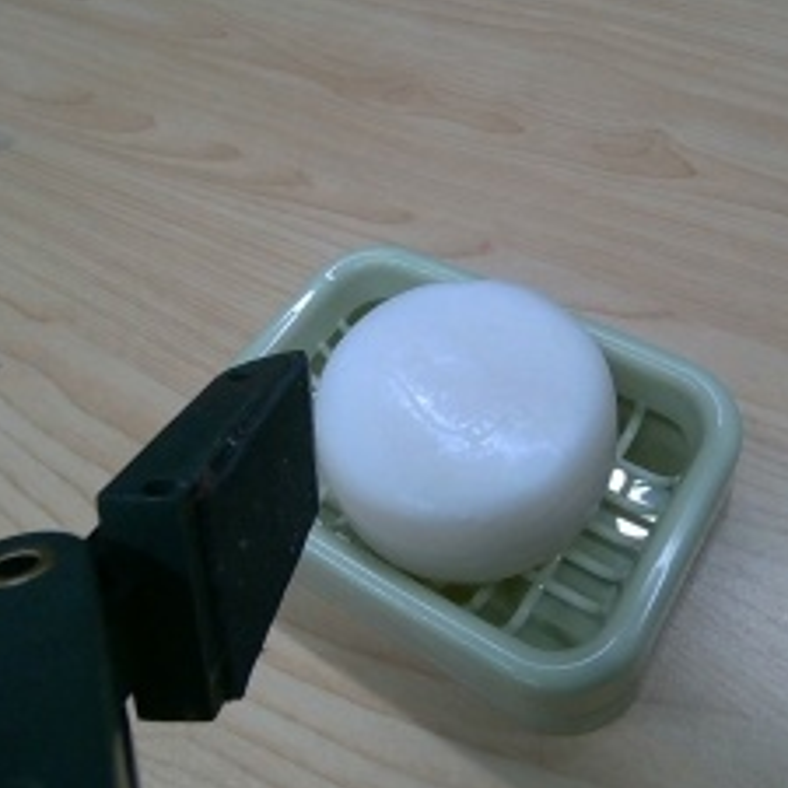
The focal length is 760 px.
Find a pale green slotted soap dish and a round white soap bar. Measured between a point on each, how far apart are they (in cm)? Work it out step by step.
Pale green slotted soap dish: pixel (674, 551), depth ≈ 15.6 cm
Round white soap bar: pixel (464, 429), depth ≈ 15.3 cm
Gap across the image ≈ 5.0 cm
Depth gap = 15.6 - 15.3 = 0.3 cm
Total distance = √(gap across the image² + depth gap²) = √(5.0² + 0.3²) = 5.0 cm
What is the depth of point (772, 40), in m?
0.305
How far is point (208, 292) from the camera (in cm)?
25.7
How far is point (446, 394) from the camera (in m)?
0.157
